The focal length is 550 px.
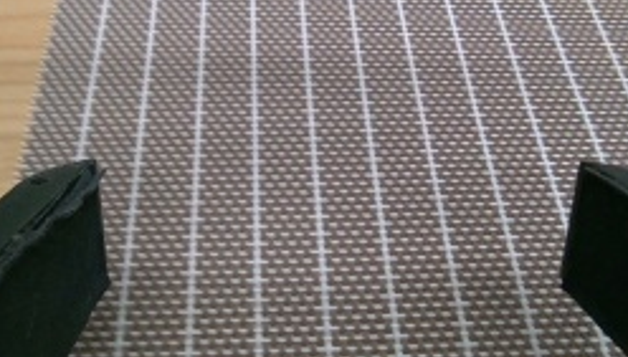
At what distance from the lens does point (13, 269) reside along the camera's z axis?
0.063 m

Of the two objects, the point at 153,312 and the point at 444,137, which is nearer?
the point at 153,312

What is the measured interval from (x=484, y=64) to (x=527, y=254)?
4.8cm

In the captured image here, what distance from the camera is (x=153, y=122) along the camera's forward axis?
0.122 metres

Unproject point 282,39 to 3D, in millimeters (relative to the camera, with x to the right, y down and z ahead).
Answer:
(-8, -35, 135)

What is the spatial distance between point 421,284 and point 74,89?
0.290 feet

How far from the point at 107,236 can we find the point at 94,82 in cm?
4.0

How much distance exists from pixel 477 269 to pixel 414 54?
55mm

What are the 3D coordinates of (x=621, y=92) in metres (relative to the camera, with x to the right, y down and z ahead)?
(0.073, -0.021, 0.133)

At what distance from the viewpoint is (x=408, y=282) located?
0.108 m

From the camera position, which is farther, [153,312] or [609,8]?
[609,8]

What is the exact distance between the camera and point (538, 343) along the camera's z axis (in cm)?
10.5

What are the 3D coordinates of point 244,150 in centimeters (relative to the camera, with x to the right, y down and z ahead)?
(-1.5, -0.6, 12.0)

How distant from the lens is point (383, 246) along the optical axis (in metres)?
0.111

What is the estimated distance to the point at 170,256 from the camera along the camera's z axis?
0.354 feet

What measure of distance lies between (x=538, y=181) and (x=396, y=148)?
0.101ft

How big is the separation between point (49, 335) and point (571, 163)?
10.8 centimetres

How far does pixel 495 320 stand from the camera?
0.348ft

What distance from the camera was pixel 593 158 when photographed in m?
0.124

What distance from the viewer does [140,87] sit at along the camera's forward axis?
12.6 centimetres

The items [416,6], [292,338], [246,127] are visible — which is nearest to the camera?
[292,338]

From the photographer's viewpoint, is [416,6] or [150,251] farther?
[416,6]

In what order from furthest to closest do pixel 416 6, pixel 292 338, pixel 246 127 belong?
pixel 416 6, pixel 246 127, pixel 292 338
